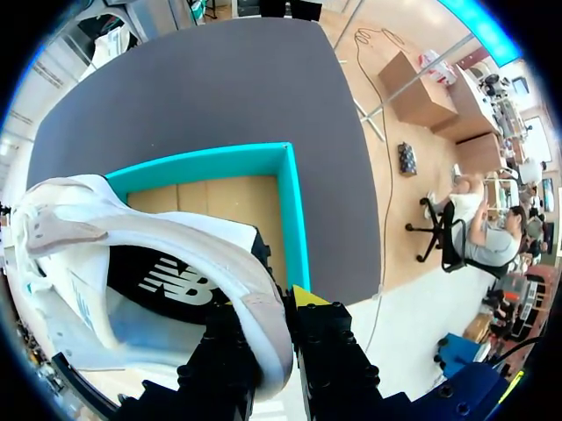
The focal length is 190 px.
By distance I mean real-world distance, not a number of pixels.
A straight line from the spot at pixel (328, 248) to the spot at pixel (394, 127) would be 155.6cm long.
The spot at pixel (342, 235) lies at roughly 39.7cm from the camera.
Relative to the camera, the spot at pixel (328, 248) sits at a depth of 39.2cm.
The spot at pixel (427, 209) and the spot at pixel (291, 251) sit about 162.6cm from each other.
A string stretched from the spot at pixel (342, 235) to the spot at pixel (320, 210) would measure 7.7cm.
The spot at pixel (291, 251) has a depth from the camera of 31.7cm.
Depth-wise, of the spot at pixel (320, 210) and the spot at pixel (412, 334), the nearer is the spot at pixel (320, 210).
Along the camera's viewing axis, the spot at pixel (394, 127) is 130.0cm out.
